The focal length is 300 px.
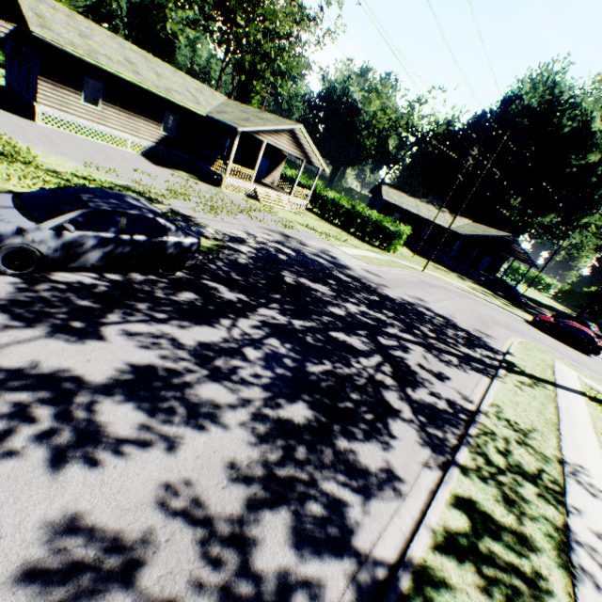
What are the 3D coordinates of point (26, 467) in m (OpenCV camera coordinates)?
(-3.02, 1.84, 3.32)

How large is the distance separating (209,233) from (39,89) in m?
15.4

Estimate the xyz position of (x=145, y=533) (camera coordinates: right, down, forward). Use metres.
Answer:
(-1.67, 2.50, 3.23)

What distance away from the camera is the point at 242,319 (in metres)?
7.85

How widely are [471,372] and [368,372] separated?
17.8 feet

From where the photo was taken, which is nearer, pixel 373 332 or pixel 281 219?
pixel 373 332

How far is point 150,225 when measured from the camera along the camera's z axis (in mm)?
7348

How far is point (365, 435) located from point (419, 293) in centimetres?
1497

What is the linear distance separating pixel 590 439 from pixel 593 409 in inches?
170

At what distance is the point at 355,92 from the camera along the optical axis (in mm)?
67312

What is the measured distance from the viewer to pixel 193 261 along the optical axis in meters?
8.64

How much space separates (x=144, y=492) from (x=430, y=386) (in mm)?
7678

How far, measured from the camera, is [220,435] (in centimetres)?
462

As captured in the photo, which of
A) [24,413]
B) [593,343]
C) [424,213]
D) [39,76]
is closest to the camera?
[24,413]

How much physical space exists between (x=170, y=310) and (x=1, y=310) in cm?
276

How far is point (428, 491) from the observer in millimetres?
5316

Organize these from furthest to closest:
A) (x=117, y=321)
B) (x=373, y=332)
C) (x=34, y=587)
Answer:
(x=373, y=332)
(x=117, y=321)
(x=34, y=587)

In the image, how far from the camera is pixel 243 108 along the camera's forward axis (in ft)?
87.6

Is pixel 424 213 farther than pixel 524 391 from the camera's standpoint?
Yes

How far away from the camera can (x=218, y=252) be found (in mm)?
11094

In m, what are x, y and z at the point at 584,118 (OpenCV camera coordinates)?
(44.52, -28.57, 47.25)

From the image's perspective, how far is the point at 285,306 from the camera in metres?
9.55

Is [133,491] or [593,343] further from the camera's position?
[593,343]
